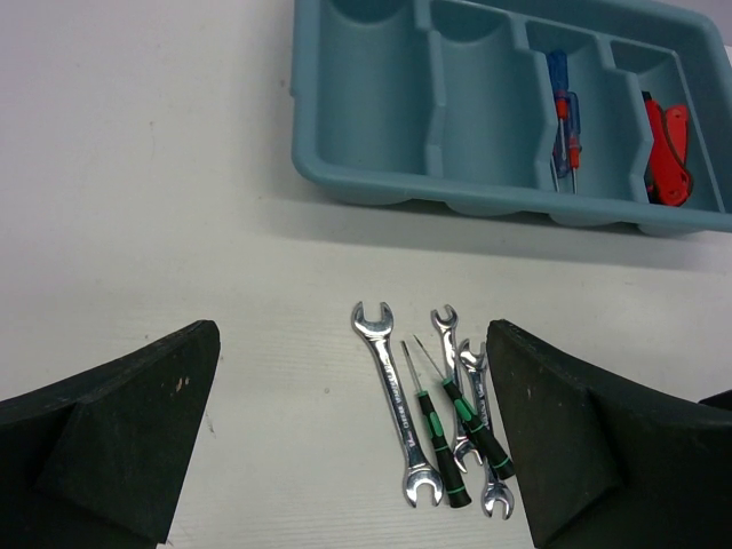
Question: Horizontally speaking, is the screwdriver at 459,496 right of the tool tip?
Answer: Yes

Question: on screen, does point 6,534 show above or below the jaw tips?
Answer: Below

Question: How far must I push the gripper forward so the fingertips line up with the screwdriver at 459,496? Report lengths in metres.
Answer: 0.011

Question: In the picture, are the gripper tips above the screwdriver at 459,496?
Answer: Yes

